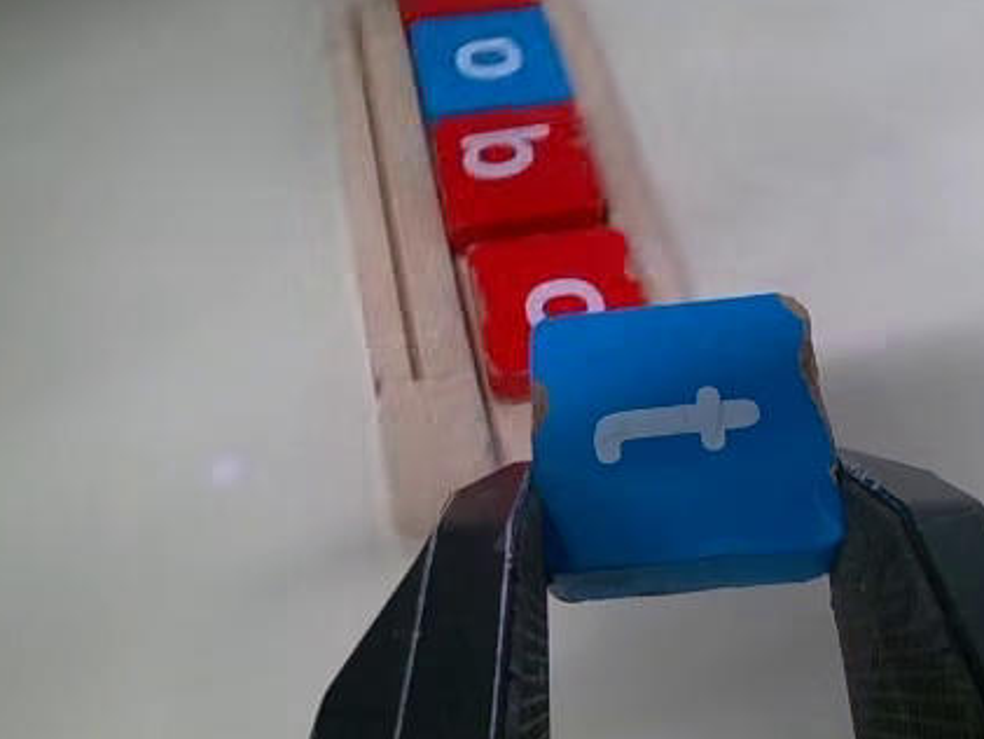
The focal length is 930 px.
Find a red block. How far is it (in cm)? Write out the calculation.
Pixel: (531, 279)
Opposite edges: (479, 324), (642, 296)
Size in pixels = sqrt((642 - 479)^2 + (324 - 296)^2) = 165 px
Actual size ≈ 3.2 cm
Distance from the camera = focal length * actual size / size in pixels = 930 * 3.2 / 165 = 18.0 cm
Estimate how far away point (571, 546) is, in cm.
9.5
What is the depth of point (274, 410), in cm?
17.0
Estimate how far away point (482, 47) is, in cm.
21.0
